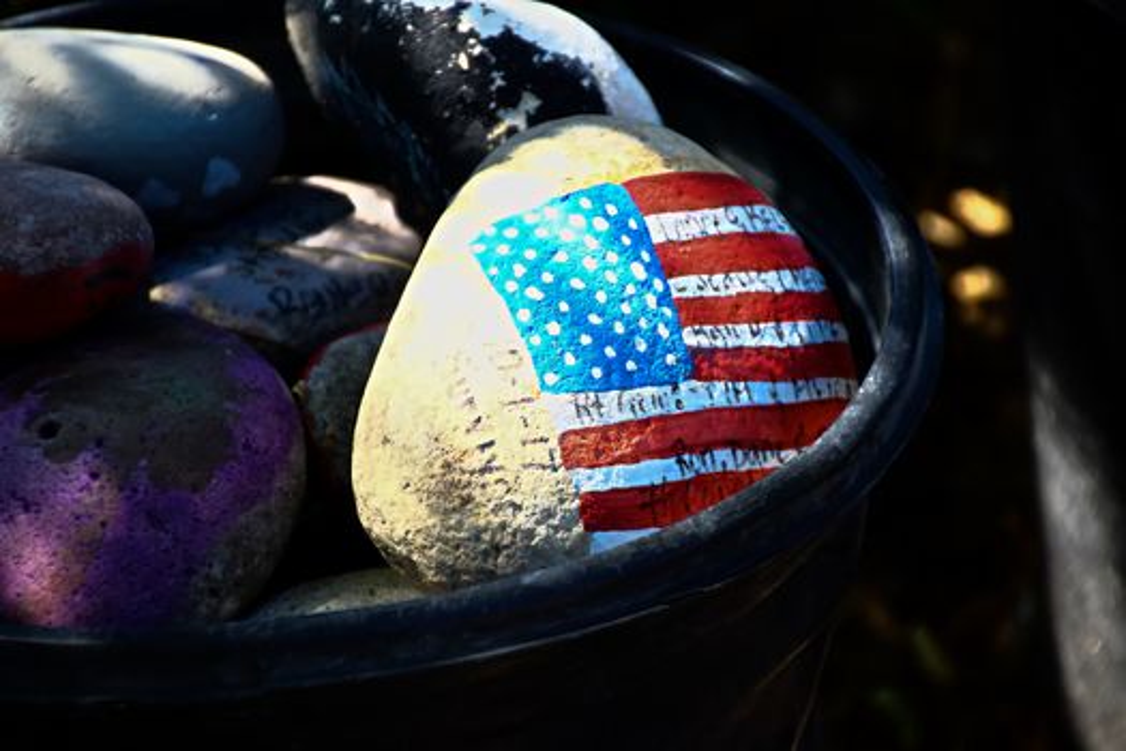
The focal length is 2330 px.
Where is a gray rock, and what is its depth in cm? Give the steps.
Position in the image: (294, 264)
Edges: (151, 295), (417, 239)
Span in pixels = sqrt((417 - 151)**2 + (295 - 239)**2) = 272 px
Actual span ~ 8.2 cm
Distance = focal length * actual span / span in pixels = 2330 * 8.2 / 272 = 70.2 cm
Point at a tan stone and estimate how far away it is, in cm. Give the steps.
Position in the image: (481, 374)
Edges: (421, 576), (567, 121)
Span in pixels = sqrt((567 - 421)**2 + (576 - 121)**2) = 478 px
Actual span ~ 12.1 cm
Distance = focal length * actual span / span in pixels = 2330 * 12.1 / 478 = 59.0 cm
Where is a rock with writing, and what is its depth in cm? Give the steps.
Position in the image: (593, 357)
Edges: (365, 524), (781, 215)
Span in pixels = sqrt((781 - 365)**2 + (524 - 215)**2) = 518 px
Actual span ~ 13.3 cm
Distance = focal length * actual span / span in pixels = 2330 * 13.3 / 518 = 59.8 cm
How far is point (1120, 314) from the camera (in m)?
0.900
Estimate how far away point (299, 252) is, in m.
0.713
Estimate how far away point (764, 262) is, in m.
0.628
